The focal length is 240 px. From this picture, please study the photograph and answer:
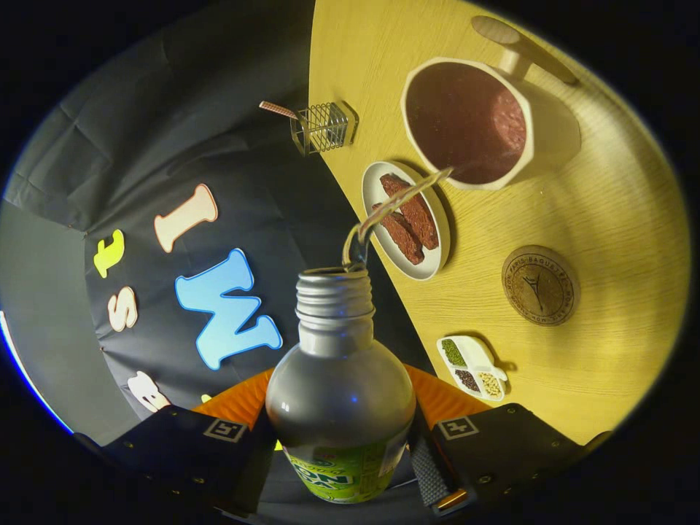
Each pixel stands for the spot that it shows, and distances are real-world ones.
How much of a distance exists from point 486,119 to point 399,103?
0.532ft

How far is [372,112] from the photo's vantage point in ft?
0.941

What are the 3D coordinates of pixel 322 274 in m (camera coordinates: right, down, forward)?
(-0.010, 0.005, 0.086)

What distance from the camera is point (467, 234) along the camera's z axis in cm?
22.7

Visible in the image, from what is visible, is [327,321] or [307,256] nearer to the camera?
[327,321]

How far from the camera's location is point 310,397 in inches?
2.87

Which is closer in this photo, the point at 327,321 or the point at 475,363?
the point at 327,321

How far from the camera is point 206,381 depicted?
53.8 centimetres

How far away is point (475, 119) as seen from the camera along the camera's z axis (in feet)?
0.361

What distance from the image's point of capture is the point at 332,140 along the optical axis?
0.403 m

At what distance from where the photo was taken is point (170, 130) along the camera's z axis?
21.83 inches

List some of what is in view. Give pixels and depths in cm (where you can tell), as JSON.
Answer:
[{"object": "bottle", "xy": [340, 394], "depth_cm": 7.3}, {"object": "cup", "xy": [475, 120], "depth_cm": 11.1}, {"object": "table", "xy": [599, 240]}]

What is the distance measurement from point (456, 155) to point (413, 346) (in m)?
0.583

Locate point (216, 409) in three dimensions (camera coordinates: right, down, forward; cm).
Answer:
(-5.8, 7.3, 7.3)

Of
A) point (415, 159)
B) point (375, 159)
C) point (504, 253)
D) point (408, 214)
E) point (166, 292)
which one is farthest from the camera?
point (166, 292)

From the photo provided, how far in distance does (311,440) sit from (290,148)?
0.874 meters

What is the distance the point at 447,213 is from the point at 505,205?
0.083 metres

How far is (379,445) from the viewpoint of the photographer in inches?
2.68
